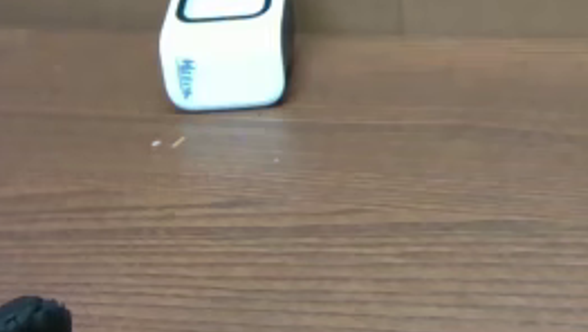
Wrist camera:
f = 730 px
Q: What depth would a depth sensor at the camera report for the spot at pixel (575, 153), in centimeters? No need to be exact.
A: about 44 cm
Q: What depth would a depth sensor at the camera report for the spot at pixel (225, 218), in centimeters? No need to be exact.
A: about 45 cm
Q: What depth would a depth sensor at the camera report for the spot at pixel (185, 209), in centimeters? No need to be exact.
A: about 46 cm
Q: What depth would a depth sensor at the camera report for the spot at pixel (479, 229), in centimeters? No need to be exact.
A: about 40 cm
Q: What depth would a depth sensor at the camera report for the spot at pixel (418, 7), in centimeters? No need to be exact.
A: about 62 cm
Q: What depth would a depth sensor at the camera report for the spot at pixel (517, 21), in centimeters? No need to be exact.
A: about 60 cm
